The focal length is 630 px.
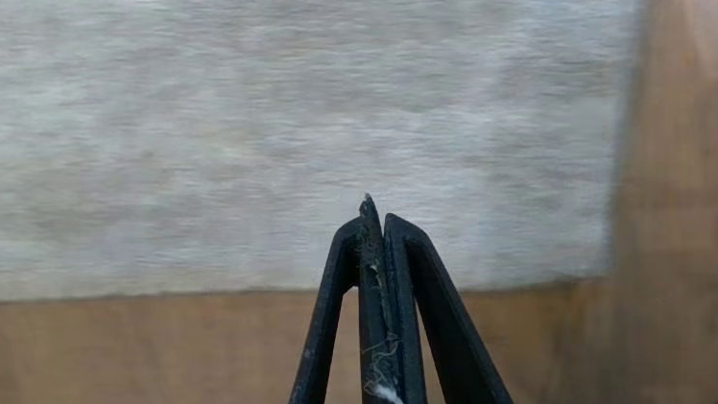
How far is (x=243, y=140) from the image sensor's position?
1.459ft

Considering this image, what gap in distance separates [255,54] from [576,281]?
0.293 metres

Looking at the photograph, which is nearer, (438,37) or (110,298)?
(438,37)

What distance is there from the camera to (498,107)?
0.432m

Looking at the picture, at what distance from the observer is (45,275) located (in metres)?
0.473

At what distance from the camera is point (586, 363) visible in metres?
0.507

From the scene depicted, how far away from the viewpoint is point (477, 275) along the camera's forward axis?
17.80 inches

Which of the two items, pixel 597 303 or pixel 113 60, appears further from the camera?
pixel 597 303

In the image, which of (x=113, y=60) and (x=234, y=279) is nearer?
(x=113, y=60)

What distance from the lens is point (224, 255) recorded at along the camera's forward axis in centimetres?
46.7

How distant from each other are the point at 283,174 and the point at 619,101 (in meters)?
0.235

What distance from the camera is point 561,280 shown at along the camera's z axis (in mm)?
487

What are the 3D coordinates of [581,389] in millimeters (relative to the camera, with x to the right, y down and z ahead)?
(185, 157, 514)

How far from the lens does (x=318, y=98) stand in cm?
43.7

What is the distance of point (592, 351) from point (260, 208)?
0.954ft

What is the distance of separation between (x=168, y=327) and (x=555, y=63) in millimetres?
349

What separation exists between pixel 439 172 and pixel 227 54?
0.166 meters

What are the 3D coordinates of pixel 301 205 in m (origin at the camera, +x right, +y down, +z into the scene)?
(-0.042, 0.004, 0.456)

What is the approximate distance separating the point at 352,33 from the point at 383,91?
4.3 centimetres

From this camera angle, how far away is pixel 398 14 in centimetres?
42.3

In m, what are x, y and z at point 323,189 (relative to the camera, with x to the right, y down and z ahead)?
(-0.026, -0.008, 0.452)
